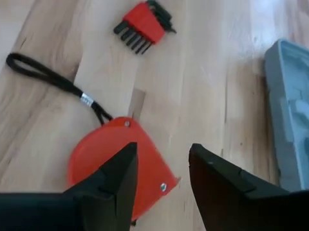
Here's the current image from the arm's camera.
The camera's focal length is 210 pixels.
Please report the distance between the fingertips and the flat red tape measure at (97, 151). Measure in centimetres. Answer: 4.0 centimetres
